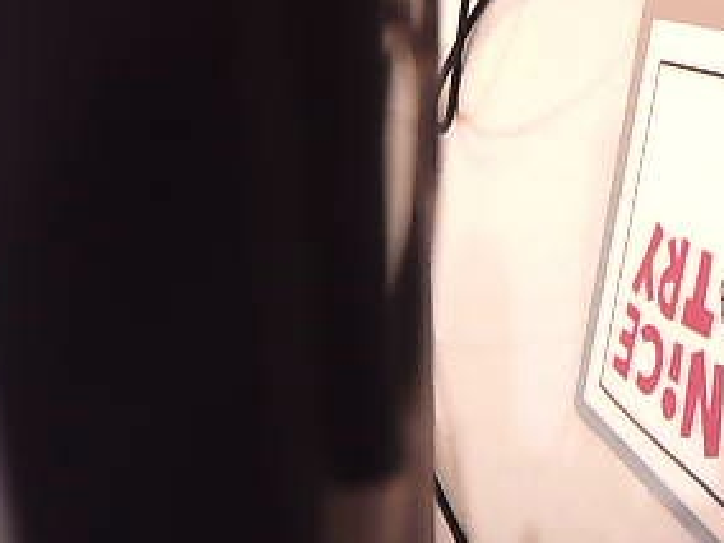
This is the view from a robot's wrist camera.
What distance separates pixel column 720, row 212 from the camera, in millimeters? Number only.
219
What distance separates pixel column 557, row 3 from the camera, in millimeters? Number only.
368
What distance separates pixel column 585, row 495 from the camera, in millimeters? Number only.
283
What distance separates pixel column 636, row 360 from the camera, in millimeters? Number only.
251
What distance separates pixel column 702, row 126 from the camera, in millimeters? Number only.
228
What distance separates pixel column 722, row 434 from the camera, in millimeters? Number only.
213
